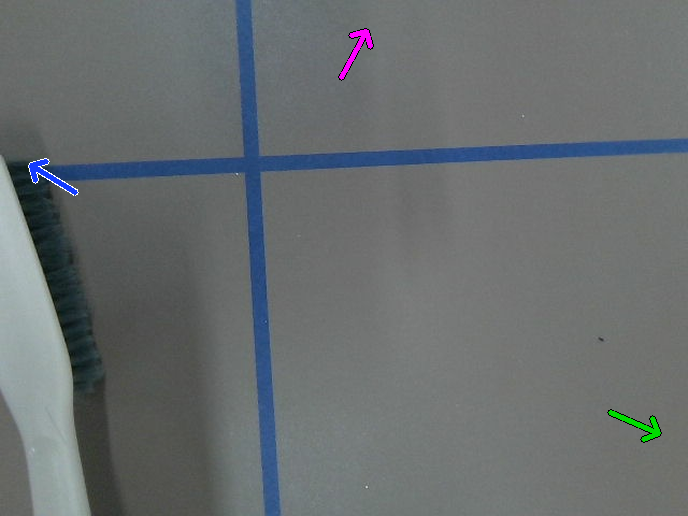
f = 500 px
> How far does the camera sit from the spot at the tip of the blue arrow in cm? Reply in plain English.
The z-distance from the camera to the spot at the tip of the blue arrow is 29.9 cm.
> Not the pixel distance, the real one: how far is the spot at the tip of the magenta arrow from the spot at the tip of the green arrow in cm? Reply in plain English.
A straight line from the spot at the tip of the magenta arrow to the spot at the tip of the green arrow would be 34.5 cm long.
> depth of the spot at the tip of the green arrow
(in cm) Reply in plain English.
The camera's distance to the spot at the tip of the green arrow comes out to 35.0 cm.
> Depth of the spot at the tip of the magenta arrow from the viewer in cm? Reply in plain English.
Along the camera's viewing axis, the spot at the tip of the magenta arrow is 33.3 cm out.
